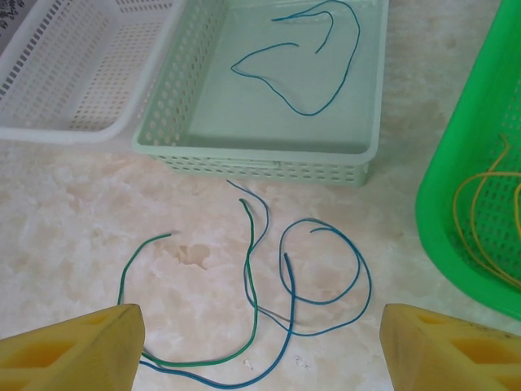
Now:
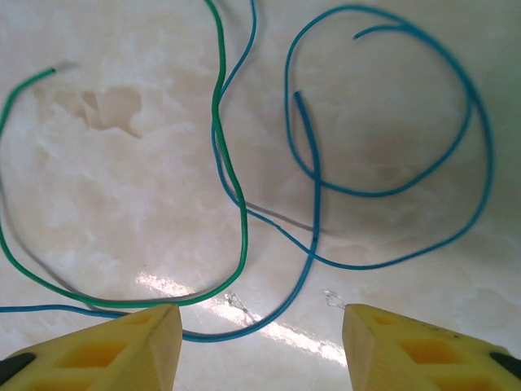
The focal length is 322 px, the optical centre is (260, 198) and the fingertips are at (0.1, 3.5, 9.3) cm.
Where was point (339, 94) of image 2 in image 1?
[303, 255]
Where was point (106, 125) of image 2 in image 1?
[189, 262]
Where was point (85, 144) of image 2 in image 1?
[176, 271]
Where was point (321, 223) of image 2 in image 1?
[294, 317]
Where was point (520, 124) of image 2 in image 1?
[381, 273]
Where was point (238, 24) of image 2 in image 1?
[260, 221]
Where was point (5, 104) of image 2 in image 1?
[137, 248]
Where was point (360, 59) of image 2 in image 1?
[313, 241]
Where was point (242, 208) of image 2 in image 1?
[255, 307]
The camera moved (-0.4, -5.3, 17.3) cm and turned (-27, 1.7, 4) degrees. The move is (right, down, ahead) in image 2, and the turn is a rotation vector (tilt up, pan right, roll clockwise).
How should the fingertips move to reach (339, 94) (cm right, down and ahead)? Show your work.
Match in image 1: (303, 255)
Lens distortion: small
Corrected for the turn = (303, 255) rotated by (27, -1.7, -4) degrees = (293, 97)
Disparity in x = 293 - 339 = -46 px
Pixels from centre = 293 - 260 = 33 px
Depth = (focal length * move right - pixels from centre * move ahead) / disparity = (322 * (-0.4) - 33 * 17.3) / (-46) = (-128.8 - 570.9) / (-46) = -699.7 / (-46) = 15.2 cm
Right of the camera = (x - centre x) * depth / focal length = (339 - 260) * 15.2 / 322 = 3.7 cm
Down from the camera = (y - centre y) * depth / focal length = (94 - 198) * 15.2 / 322 = -4.9 cm
From the fingertips = (right, down, depth) - fingertips = (3.7, -4.9, 15.2) - (0.1, 3.5, 9.3) = (3.6, -8.4, 5.9) cm
Between the fingers? no
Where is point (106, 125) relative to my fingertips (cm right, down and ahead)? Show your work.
Match in image 1: (189, 262)
Lens distortion: small
Corrected for the turn = (189, 262) rotated by (27, -1.7, -4) degrees = (177, 113)
Disparity in x = 177 - 106 = 71 px
Pixels from centre = 177 - 260 = -83 px
Depth = (focal length * move right - pixels from centre * move ahead) / disparity = (322 * (-0.4) - (-83) * 17.3) / 71 = (-128.8 - (-1435.9)) / 71 = 1307.1 / 71 = 18.4 cm
Right of the camera ≈ -9.0 cm
Down from the camera ≈ -4.2 cm
From the fingertips = (right, down, depth) - fingertips = (-9.0, -4.2, 18.4) - (0.1, 3.5, 9.3) = (-9.1, -7.7, 9.1) cm
Between the fingers? no
